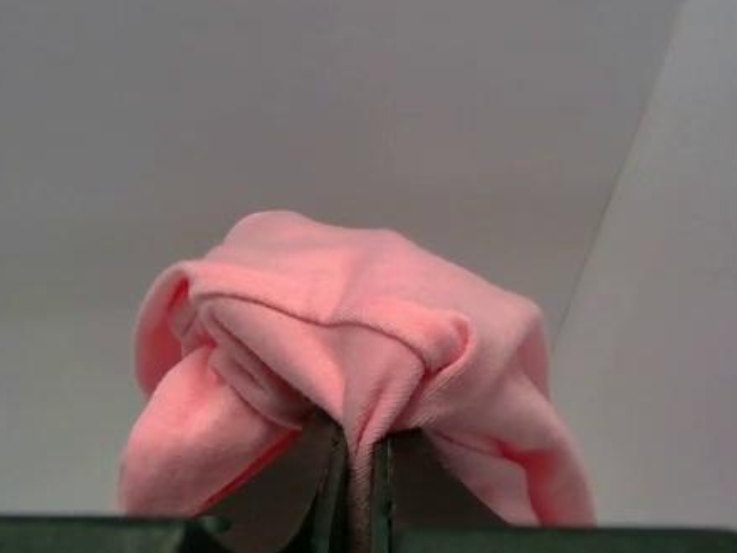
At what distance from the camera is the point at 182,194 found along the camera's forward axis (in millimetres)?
400

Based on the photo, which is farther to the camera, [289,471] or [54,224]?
[54,224]

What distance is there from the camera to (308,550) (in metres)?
0.07

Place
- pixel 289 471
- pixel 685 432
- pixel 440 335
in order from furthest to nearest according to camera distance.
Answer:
pixel 685 432 → pixel 440 335 → pixel 289 471

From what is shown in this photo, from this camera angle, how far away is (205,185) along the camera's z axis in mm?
401

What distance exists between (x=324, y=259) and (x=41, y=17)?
25.6cm

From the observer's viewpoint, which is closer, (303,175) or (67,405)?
(303,175)

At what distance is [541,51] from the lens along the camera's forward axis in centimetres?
41.0

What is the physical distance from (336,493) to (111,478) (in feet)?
1.65

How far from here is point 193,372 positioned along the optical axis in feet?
0.50

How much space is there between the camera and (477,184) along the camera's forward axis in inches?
17.97

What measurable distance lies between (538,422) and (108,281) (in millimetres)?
345

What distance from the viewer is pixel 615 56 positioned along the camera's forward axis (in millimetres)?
427

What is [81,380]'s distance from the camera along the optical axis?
18.09 inches

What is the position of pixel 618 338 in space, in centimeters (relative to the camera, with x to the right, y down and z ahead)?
(19.7, 4.9, 50.6)

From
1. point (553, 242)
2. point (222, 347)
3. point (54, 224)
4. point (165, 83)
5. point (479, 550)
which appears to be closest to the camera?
point (479, 550)

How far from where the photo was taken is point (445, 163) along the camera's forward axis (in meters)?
0.44

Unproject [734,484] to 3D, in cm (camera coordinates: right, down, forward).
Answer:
(23.9, 13.5, 40.6)

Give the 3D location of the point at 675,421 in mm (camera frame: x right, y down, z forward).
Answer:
(220, 103, 453)

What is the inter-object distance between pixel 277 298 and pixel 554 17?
33.4 cm

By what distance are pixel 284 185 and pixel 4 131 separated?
0.15m

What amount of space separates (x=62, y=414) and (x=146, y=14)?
0.942 ft

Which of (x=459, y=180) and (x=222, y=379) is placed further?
(x=459, y=180)
